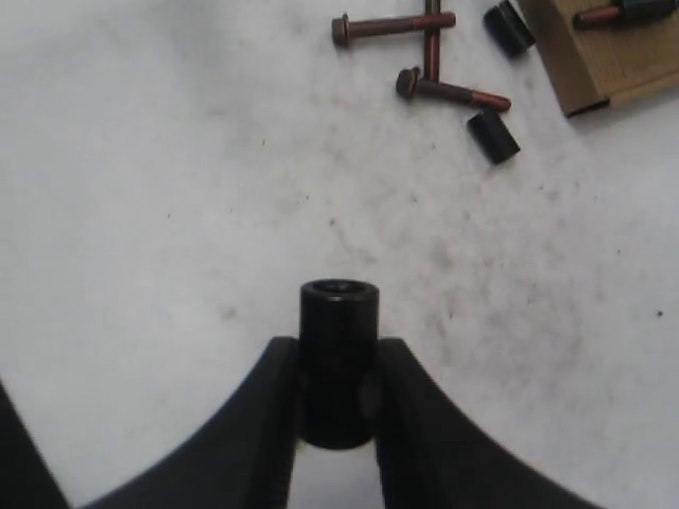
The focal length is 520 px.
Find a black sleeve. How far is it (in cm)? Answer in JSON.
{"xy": [337, 308], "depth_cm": 10.6}
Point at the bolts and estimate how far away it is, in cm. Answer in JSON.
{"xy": [451, 94], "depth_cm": 33.5}
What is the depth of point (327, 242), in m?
0.325
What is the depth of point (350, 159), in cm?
33.2
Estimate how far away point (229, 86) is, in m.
0.321
